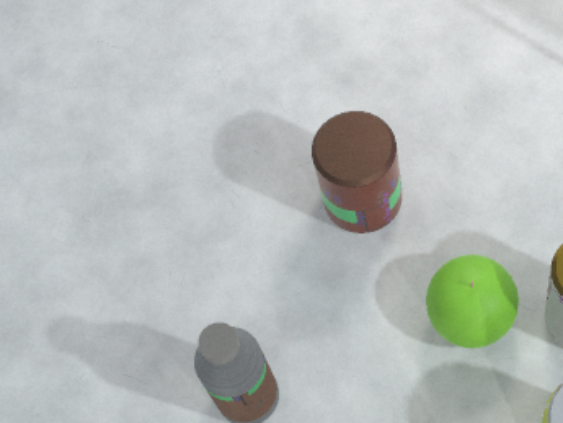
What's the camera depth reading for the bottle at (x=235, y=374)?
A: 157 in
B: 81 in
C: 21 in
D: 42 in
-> D
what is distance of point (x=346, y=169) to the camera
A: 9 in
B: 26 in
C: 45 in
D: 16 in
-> C
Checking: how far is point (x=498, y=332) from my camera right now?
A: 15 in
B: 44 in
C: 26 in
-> B
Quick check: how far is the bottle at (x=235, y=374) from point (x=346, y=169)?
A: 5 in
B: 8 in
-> B
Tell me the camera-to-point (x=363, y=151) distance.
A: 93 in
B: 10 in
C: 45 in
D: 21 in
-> C
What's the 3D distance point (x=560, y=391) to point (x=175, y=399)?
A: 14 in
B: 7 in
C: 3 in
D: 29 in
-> A
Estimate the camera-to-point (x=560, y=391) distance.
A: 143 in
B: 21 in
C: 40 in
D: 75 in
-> C
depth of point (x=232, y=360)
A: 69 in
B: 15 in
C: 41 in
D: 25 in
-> C
